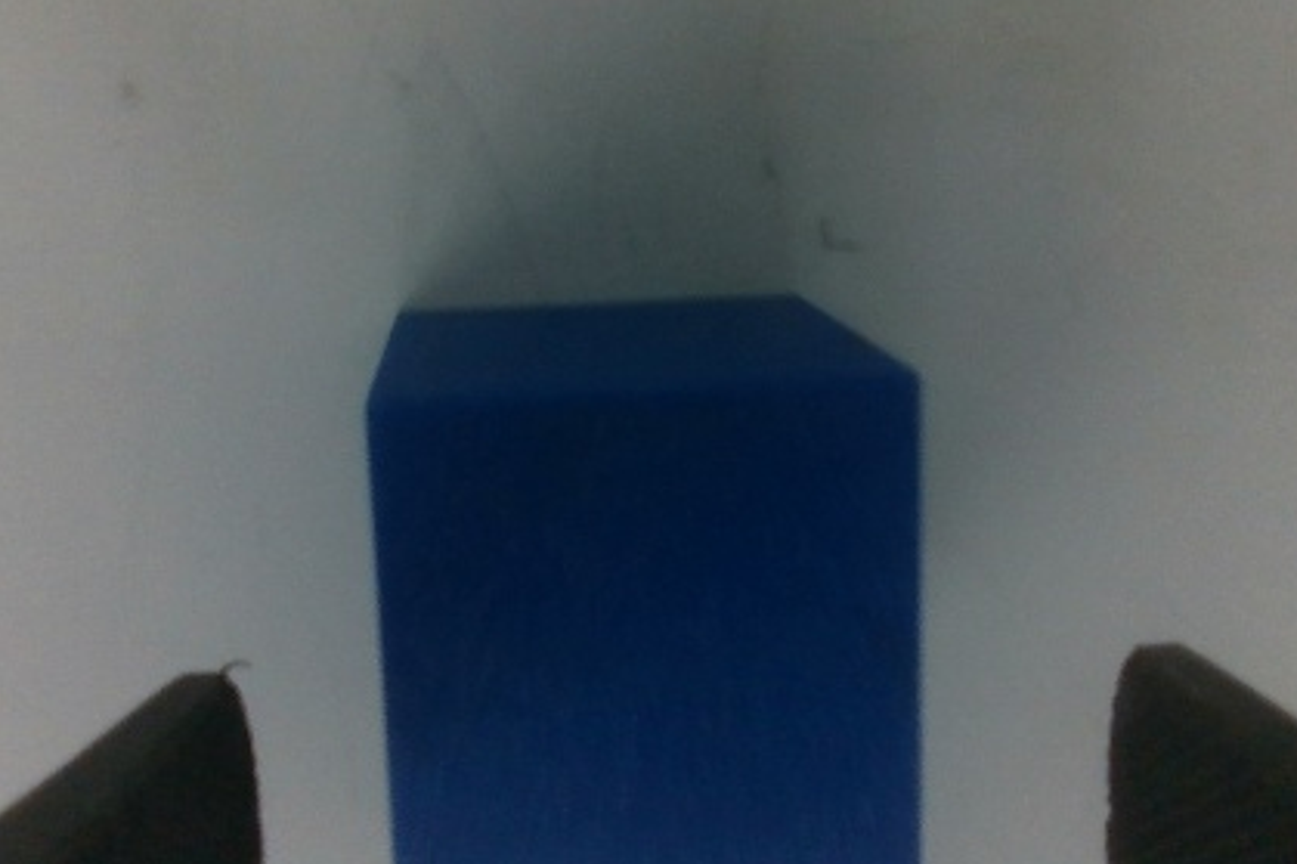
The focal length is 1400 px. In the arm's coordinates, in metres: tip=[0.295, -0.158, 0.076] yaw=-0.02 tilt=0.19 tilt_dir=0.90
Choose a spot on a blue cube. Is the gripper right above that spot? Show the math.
Blue cube: at (645, 605)
Going straight down, the gripper lands at: (694, 738)
Gap right in the image ≈ -0.003 m
Gap up in the image ≈ 0.013 m
Image right, in the arm's axes = (cos(yaw), sin(yaw)) = (cos(-0.02), sin(-0.02)) = (1.000, -0.020)
Image up, in the arm's axes = (-sin(yaw), cos(yaw)) = (0.020, 1.000)
Move = gap right × image right + gap up × image up = -0.003 × (1.000, -0.020) + 0.013 × (0.020, 1.000) = (-0.003, 0.013) m
Target = tip + move = (0.295, -0.158) + (-0.003, 0.013) = (0.292, -0.145) m
Length of the move = √((-0.003)² + 0.013²) = 0.013 m
Lined up (within 0.02 m)? 0.013 < 0.02, so yes
